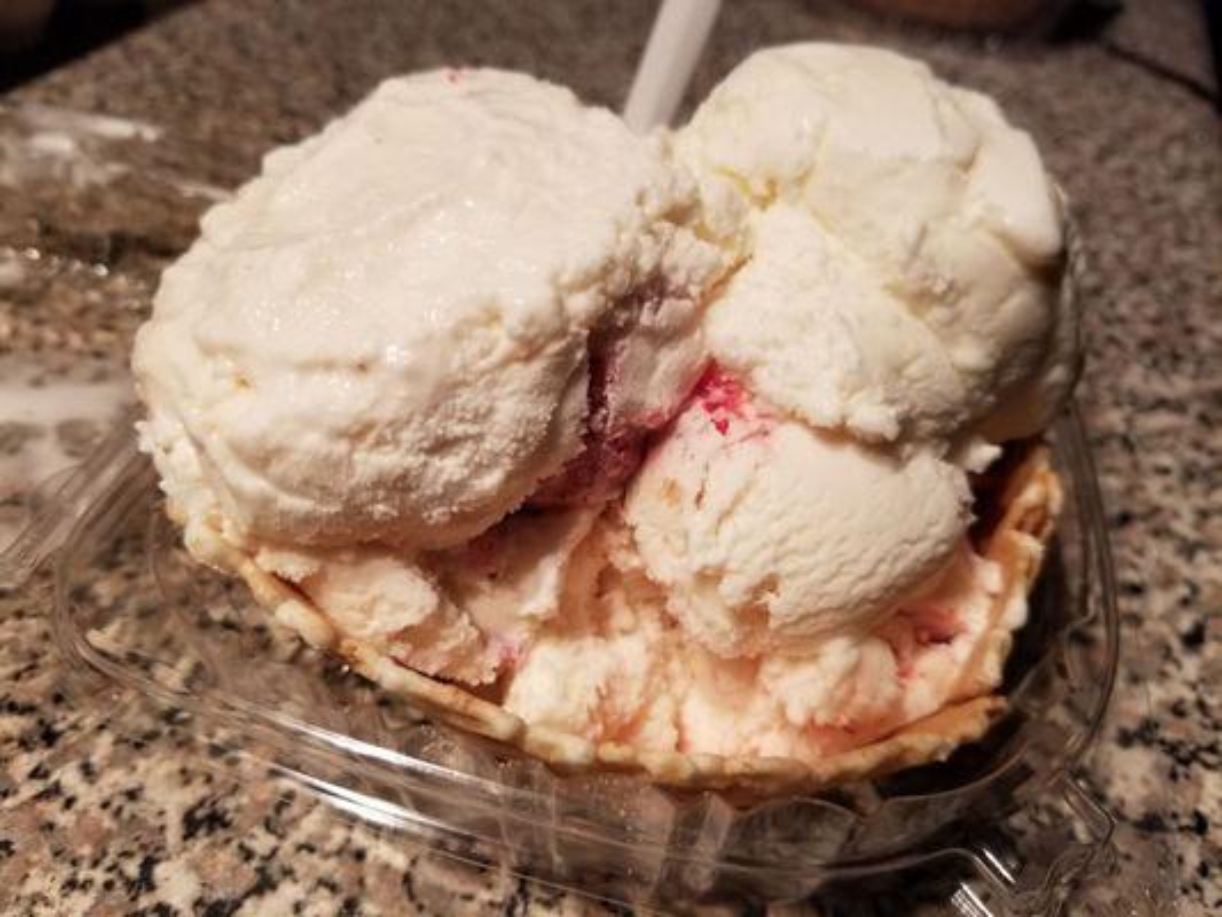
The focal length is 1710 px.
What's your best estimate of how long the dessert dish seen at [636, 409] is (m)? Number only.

0.125

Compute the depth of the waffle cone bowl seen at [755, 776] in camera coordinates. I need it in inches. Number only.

8.9

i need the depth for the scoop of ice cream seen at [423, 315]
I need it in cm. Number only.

22.0

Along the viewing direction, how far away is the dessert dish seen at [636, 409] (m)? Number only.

0.238

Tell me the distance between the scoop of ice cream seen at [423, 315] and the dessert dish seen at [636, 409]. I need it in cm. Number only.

3.5

